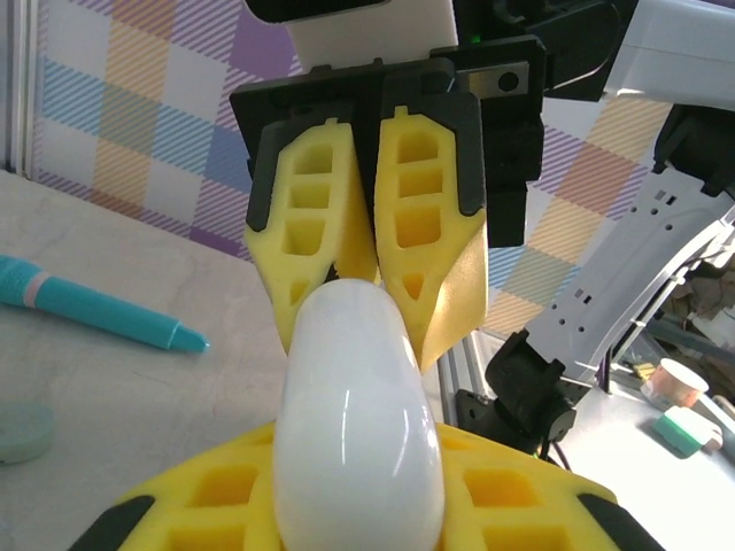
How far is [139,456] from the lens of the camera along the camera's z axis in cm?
35.5

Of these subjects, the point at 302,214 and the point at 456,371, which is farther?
the point at 456,371

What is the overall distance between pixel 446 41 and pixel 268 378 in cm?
41.4

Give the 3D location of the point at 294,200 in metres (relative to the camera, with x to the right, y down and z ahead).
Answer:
(-0.017, -0.020, 0.115)

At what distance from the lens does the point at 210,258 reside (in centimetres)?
66.1

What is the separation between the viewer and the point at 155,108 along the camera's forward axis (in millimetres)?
689

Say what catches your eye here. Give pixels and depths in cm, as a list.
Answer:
- teal pen (98, 304): 44.3 cm
- case (356, 425): 5.7 cm

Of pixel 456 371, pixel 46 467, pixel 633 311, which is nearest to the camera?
pixel 46 467

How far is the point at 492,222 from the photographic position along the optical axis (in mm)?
158

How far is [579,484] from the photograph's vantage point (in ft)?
0.205

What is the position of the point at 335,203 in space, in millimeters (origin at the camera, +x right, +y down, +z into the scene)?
(-6, -18, 109)

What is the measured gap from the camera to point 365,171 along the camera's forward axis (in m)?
0.137

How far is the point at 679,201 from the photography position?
364 millimetres

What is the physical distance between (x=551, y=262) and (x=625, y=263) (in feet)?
1.194

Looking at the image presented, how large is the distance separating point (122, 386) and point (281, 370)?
0.531 ft

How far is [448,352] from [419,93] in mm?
588

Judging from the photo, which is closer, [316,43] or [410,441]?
[410,441]

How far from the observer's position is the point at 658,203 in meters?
0.376
